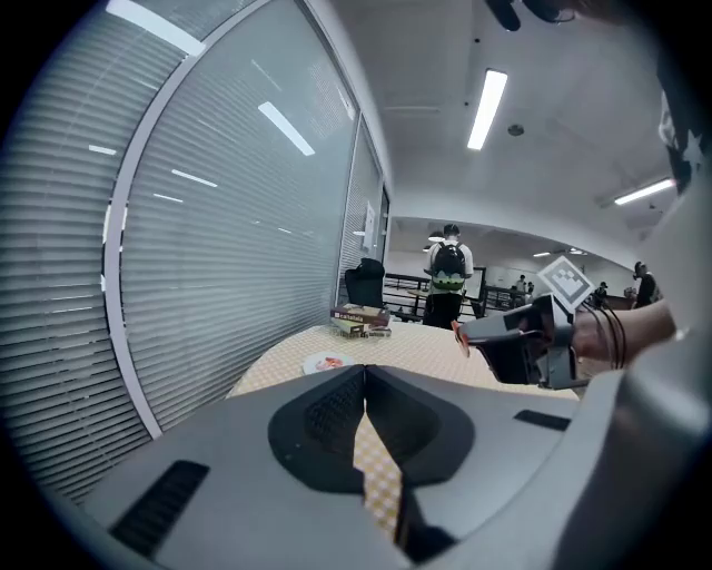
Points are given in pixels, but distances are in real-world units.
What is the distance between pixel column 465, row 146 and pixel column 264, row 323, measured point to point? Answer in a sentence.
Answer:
Pixel column 465, row 146 and pixel column 264, row 323 are 3.826 metres apart.
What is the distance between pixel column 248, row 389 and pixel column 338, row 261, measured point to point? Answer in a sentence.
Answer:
Pixel column 248, row 389 and pixel column 338, row 261 are 0.958 metres apart.
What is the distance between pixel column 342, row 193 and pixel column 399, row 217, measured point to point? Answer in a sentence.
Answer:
Pixel column 342, row 193 and pixel column 399, row 217 are 2.371 metres apart.
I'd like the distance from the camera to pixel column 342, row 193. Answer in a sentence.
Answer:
The picture puts pixel column 342, row 193 at a depth of 1.064 metres.
